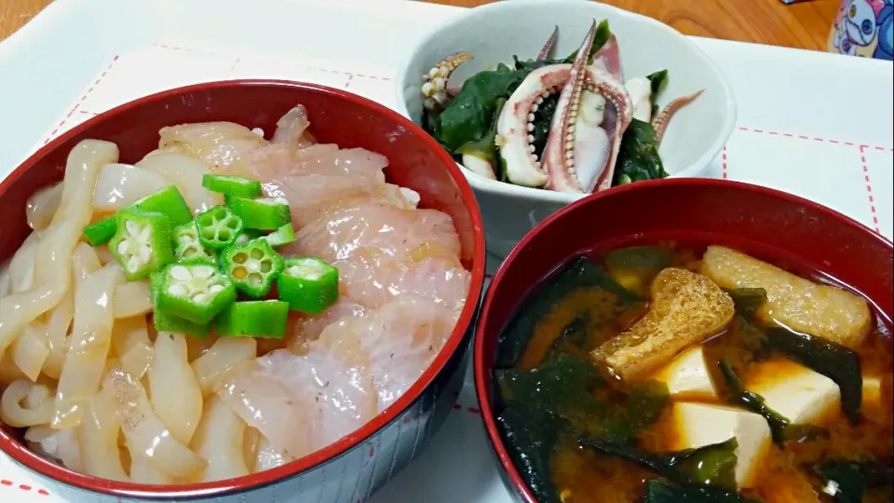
Estimate depth: the white fish sashimi slice at (375, 232). No need to be exact.
Roughly 26 cm.

Estimate the real-world distance between the squid tentacle at (440, 79) and the fried tofu slice at (792, 298). No need to be exact.
Roughly 12 cm.

How far does the squid tentacle at (440, 79) lie from the point of view of this shot? No need to be exact.
Roughly 32 cm.

Which is farther from the spot the photo was taken from, the point at (440, 48) or the point at (512, 341)?
The point at (440, 48).

how far is it the tofu cube at (721, 431) to the white fish sashimi slice at (375, 232)
No need to be exact.
Roughly 9 cm.

Between the point at (575, 180) and the point at (512, 341), what's the distance? No need to be exact.
Roughly 6 cm.

